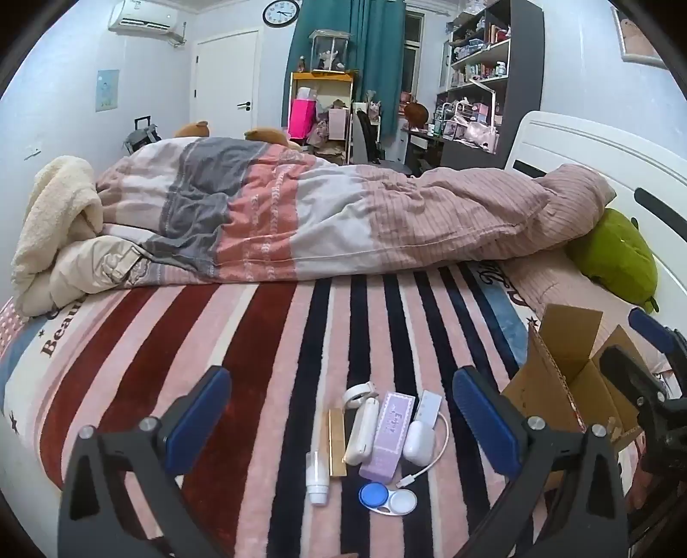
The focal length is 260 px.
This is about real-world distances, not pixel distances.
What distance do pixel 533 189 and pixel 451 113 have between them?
1.89 metres

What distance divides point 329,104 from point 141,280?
2604mm

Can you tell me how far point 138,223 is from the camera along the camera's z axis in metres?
0.46

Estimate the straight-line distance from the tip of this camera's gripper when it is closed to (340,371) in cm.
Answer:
23.6

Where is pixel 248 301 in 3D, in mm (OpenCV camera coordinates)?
(-167, 19, 450)

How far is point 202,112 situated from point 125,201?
114.93 inches

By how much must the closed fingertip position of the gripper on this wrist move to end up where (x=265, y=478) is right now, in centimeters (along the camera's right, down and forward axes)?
(-8.0, 16.5, 8.8)

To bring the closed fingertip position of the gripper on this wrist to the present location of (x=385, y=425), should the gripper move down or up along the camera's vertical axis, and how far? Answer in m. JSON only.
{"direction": "down", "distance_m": 0.118}

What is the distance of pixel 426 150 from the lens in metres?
1.58

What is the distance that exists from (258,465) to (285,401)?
9.2 cm

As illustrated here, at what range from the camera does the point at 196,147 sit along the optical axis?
0.51 metres

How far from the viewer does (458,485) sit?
22.2cm

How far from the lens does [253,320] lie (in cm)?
41.1

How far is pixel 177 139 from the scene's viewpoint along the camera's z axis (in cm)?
50.3

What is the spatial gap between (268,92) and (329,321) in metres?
2.97

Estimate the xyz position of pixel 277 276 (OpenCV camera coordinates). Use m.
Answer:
(-0.123, -0.027, 0.492)

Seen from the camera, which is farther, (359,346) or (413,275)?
(413,275)

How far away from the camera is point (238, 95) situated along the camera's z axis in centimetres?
221.2

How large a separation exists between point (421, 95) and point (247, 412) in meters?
3.11

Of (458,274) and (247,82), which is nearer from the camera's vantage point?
(458,274)

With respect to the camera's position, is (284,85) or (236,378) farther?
(284,85)

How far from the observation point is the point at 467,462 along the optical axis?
24.5cm

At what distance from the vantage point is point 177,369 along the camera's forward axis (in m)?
0.31

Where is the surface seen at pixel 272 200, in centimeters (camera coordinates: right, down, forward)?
(-13.5, -17.6, 48.2)

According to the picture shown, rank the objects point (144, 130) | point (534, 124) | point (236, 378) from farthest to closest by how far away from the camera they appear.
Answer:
point (144, 130) > point (534, 124) > point (236, 378)

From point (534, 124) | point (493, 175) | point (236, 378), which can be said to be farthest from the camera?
point (534, 124)

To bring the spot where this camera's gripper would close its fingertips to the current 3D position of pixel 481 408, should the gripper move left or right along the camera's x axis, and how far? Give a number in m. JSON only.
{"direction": "right", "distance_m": 0.052}
